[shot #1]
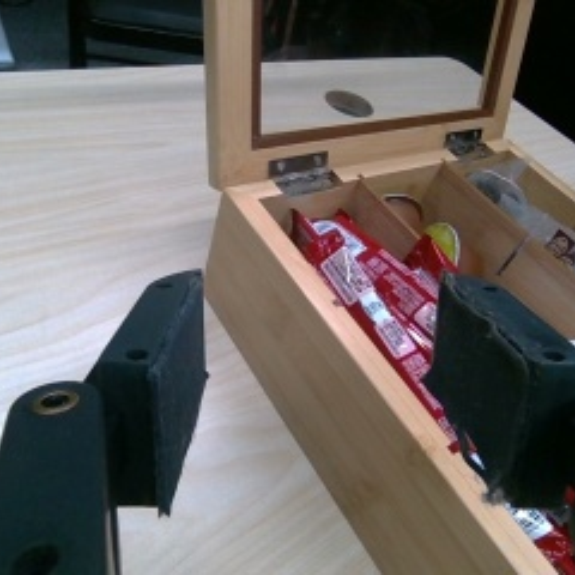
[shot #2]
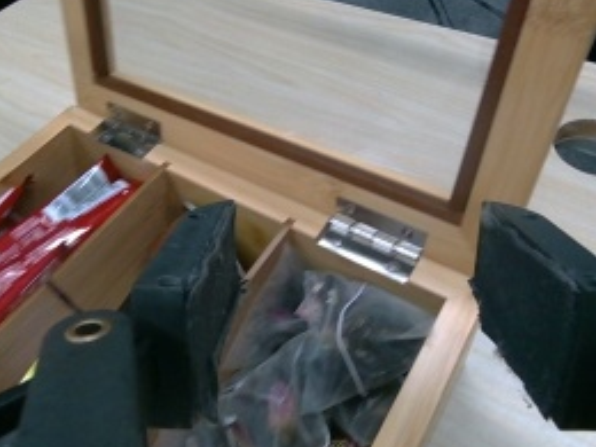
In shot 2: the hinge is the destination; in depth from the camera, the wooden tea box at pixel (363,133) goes closer
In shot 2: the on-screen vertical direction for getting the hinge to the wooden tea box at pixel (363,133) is up
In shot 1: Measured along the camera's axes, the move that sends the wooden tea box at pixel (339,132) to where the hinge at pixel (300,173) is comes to 21 mm left, 24 mm down and 8 mm back.
